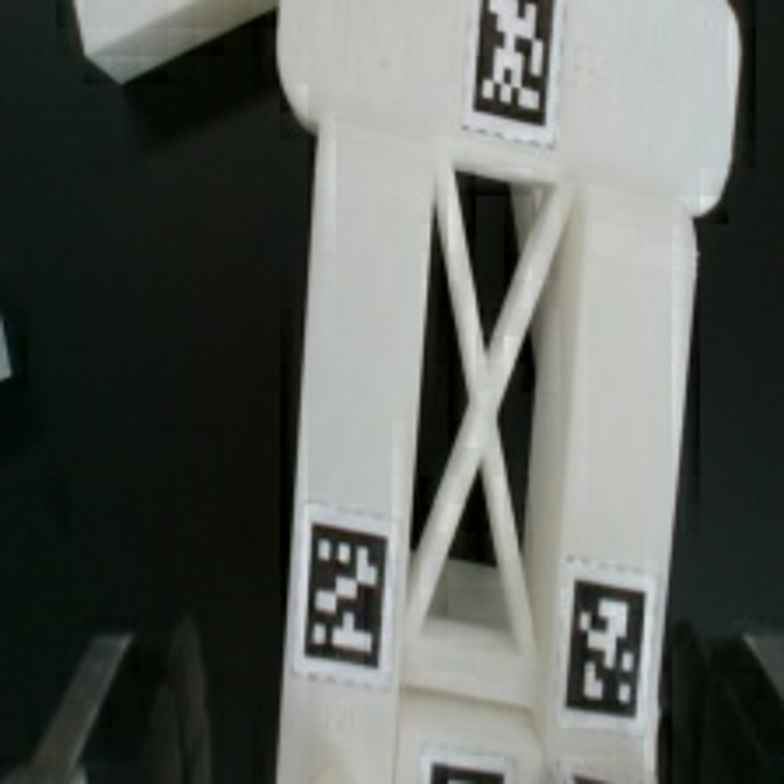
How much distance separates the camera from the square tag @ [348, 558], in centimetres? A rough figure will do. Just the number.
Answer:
14
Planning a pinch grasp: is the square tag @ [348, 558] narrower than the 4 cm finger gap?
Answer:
yes
